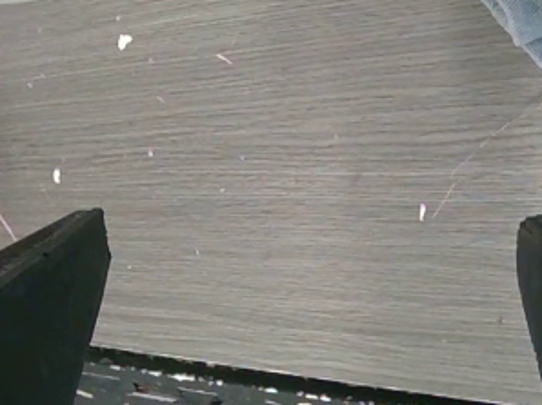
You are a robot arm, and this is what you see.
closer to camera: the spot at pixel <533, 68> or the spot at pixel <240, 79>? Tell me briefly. The spot at pixel <533, 68> is closest.
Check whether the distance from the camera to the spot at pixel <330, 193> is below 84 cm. Yep
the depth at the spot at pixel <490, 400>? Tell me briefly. Around 34.2 cm.
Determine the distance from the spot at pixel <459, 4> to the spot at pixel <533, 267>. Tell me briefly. I get 18.1 cm.
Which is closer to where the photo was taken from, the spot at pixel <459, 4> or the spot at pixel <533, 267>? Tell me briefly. The spot at pixel <533, 267> is nearer.
